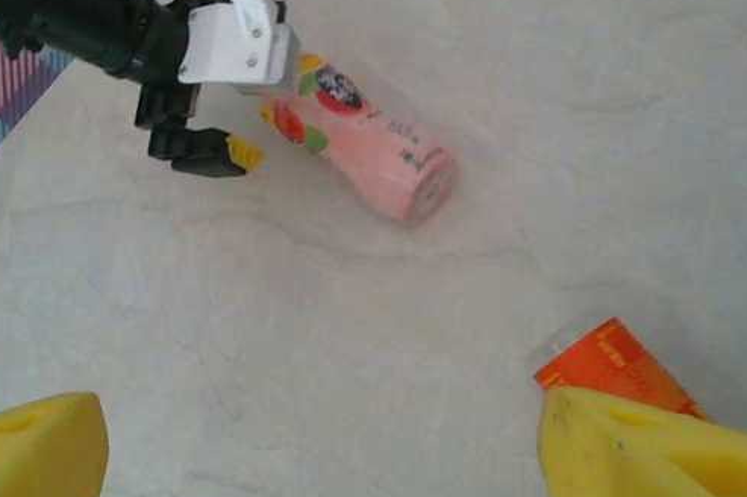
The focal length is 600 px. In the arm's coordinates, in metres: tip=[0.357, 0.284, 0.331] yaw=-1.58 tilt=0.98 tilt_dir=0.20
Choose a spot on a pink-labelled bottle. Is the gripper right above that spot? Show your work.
Pink-labelled bottle: pixel (397, 164)
Where the gripper would land: (478, 487)
Error right in the picture ≈ -0.023 m
Error up in the picture ≈ 0.196 m
Picture right, in the arm's axes = (cos(yaw), sin(yaw)) = (cos(-1.58), sin(-1.58)) = (-0.009, -1.000)
Picture up, in the arm's axes = (-sin(yaw), cos(yaw)) = (1.000, -0.009)
Move = error right × picture right + error up × picture up = -0.023 × (-0.009, -1.000) + 0.196 × (1.000, -0.009) = (0.196, 0.021) m
Goal = tip + move = (0.357, 0.284) + (0.196, 0.021) = (0.553, 0.305) m
Length of the move = √(0.196² + 0.021²) = 0.197 m
Lined up (within 0.02 m)? 0.197 ≥ 0.02, so no
